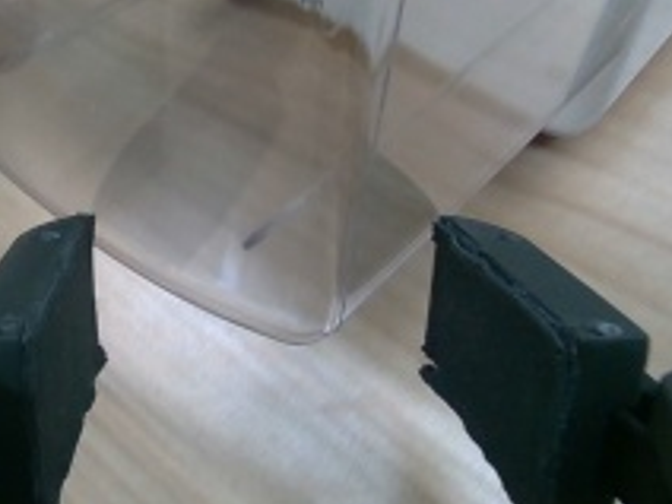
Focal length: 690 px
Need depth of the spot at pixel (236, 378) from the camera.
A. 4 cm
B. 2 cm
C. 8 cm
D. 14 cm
D.

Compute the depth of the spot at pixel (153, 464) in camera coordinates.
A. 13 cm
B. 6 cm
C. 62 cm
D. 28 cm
A.

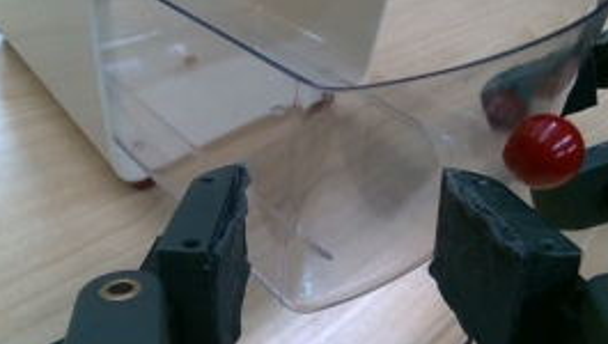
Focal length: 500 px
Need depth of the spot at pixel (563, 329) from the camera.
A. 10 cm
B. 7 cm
B.

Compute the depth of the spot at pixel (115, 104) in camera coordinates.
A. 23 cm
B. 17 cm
B.

